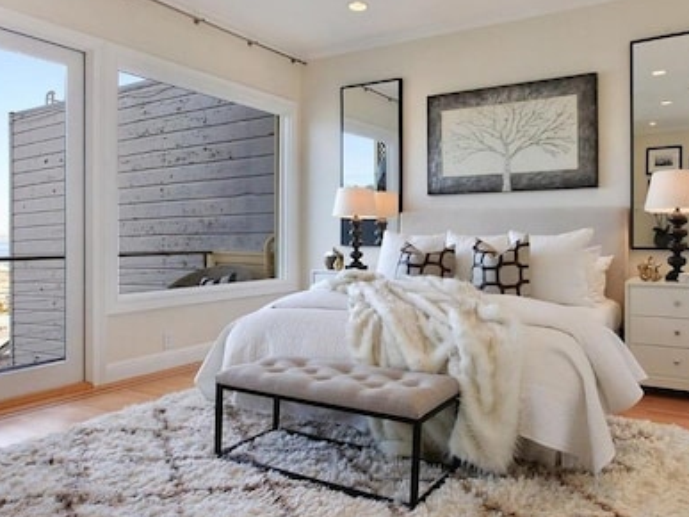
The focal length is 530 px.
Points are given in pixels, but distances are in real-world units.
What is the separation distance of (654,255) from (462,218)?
4.91ft

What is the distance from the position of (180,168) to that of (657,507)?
438 centimetres

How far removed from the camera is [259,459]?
8.14 feet

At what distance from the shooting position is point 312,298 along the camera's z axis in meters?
2.97

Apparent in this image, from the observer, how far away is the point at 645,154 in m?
3.51

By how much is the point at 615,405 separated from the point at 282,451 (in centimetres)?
151

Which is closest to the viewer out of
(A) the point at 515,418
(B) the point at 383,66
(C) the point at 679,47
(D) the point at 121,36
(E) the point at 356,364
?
(A) the point at 515,418

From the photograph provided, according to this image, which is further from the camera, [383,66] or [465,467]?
[383,66]

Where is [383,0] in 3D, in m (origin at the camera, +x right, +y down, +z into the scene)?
(0.32, -2.04, 4.08)

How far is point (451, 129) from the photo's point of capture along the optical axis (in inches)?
176

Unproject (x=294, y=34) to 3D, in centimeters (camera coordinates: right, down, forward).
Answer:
(-43, -207, 491)

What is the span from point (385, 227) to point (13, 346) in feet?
9.26

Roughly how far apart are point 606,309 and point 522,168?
4.77ft

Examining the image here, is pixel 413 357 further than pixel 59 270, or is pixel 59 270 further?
pixel 59 270

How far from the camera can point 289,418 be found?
2917 mm

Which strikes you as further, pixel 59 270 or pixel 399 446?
pixel 59 270

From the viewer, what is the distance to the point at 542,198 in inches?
159

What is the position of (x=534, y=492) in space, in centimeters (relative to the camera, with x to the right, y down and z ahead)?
(73, 89, 197)

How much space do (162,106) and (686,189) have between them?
400 centimetres

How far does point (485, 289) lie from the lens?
3199 millimetres

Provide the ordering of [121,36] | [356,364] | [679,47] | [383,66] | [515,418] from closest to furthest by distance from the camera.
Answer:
[515,418] → [356,364] → [679,47] → [121,36] → [383,66]

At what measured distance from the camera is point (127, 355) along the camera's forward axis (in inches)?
164

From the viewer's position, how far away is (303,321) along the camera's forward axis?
2.77 metres
